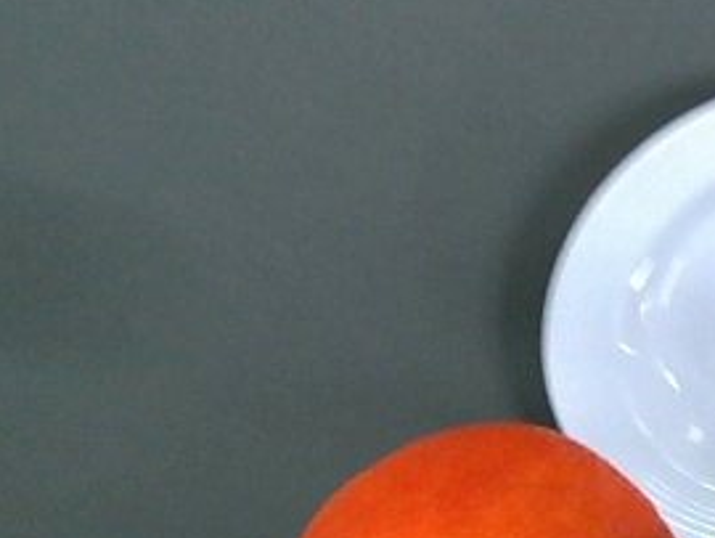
measured distance the surface at <644, 56> to the surface at <14, 218>: 26.9 centimetres
camera-to-surface at <80, 213> distance: 45.4 centimetres
viewer distance to the surface at <358, 409>: 47.2 centimetres
